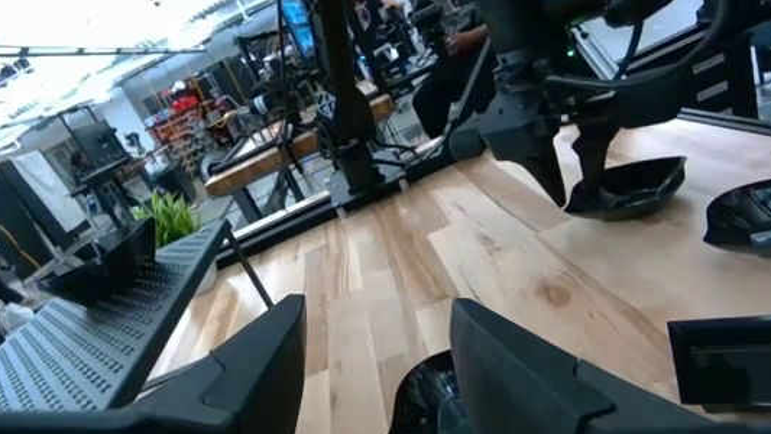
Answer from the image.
Input: How much does the wrist need to advance for the fingertips to be even with the glossy black rounded plate located at (638, 184)? Tell me briefly.
Output: 31.7cm or so.
Input: Report fingertip-to-perforated rack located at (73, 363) range. Tell me briefly.
Output: That's about 30.4cm.
Input: How should I move, left or right, to get my gripper in line with the glossy black rounded plate located at (638, 184)? Tell me briefly.
Output: I'm going with right.
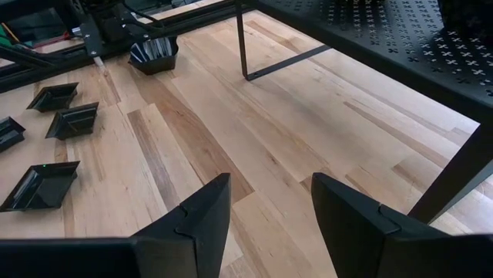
Input: How much does the wrist need to advance for the fingertips to be even with the small square plate located at (40, 190)? Tell me briefly.
Output: 15.1cm or so.
Input: How should I move, left or right, to get my gripper in line with the small square plate located at (40, 190)? Tell me briefly.
Output: I'm going with left.
